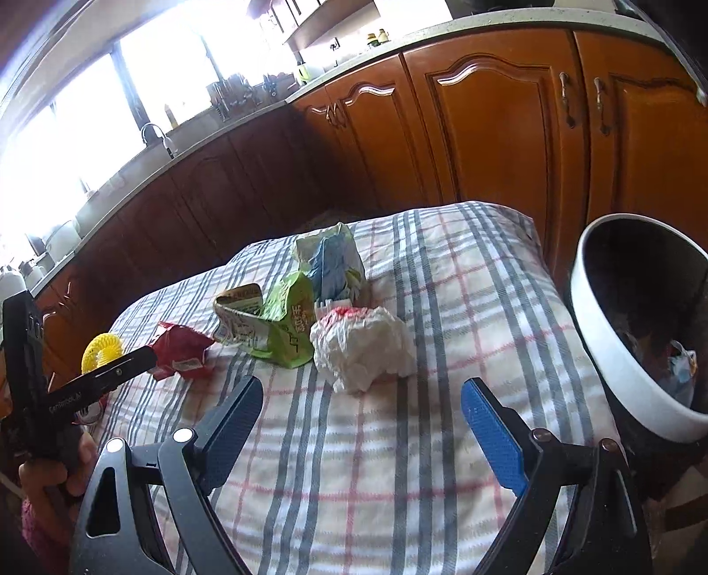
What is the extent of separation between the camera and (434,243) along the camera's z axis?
24.3cm

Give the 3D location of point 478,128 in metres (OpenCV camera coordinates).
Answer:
(0.283, -0.421, 0.509)

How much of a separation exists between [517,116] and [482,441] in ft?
2.030

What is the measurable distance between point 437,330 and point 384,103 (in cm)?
81.2

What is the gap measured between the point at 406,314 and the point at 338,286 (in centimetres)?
5.7

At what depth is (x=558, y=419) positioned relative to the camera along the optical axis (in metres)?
0.104

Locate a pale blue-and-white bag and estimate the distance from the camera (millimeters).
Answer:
(332, 256), 210 millimeters

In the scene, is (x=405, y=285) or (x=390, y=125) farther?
(x=390, y=125)

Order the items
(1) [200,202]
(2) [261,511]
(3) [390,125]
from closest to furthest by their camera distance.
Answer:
(2) [261,511]
(3) [390,125]
(1) [200,202]

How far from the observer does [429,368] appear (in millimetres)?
169

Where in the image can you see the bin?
[620, 354]

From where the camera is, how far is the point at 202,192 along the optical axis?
1143 mm

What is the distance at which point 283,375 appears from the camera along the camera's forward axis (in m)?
0.206

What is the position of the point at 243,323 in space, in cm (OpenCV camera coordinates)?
(-10.3, 1.7, 22.7)

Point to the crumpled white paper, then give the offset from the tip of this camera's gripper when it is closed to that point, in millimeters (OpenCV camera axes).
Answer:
(361, 347), offset (0, -13, 16)

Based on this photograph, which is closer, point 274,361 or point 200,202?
point 274,361

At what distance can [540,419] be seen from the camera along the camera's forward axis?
0.361 feet

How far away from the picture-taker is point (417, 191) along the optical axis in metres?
0.865

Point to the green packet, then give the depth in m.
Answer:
(283, 327), 0.207 m

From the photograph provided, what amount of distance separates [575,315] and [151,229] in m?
1.574

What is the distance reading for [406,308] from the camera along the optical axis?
212 millimetres
